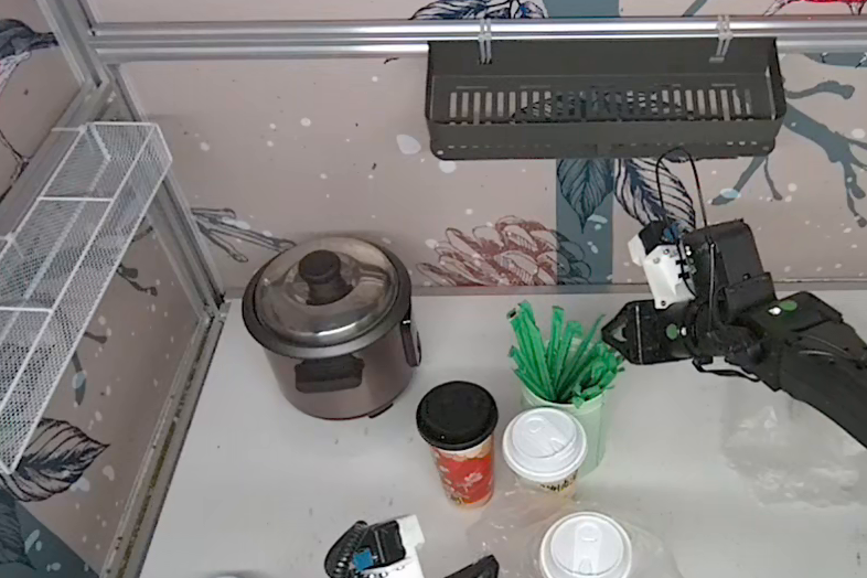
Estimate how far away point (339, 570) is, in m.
0.503
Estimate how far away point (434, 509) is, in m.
1.001
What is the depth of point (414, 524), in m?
0.643
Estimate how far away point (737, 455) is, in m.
1.033
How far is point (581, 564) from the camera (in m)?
0.754
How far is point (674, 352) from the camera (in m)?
0.819
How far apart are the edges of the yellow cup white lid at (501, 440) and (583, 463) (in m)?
0.089
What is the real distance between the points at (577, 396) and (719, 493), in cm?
25.2
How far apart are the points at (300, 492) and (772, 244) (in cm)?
77.5
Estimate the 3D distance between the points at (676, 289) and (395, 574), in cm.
40.5
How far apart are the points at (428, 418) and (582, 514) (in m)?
0.202
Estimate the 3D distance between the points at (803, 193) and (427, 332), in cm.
58.8
